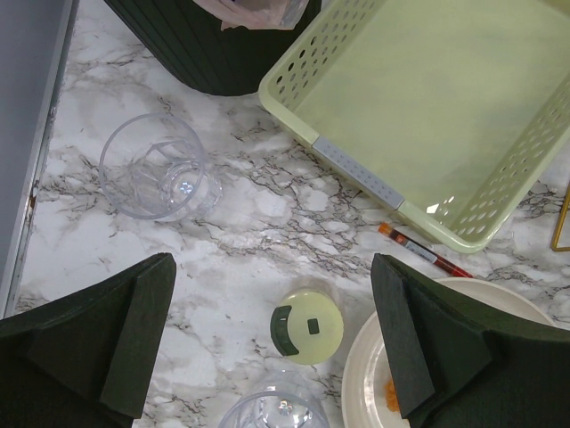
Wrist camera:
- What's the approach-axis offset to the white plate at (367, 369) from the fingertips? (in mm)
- roughly 14 mm
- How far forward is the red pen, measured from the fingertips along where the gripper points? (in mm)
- roughly 122 mm
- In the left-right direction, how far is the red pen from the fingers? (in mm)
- 99 mm to the right
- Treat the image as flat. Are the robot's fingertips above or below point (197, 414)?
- above
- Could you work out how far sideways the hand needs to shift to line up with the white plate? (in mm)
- 78 mm to the right
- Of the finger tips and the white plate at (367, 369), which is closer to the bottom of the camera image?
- the white plate at (367, 369)
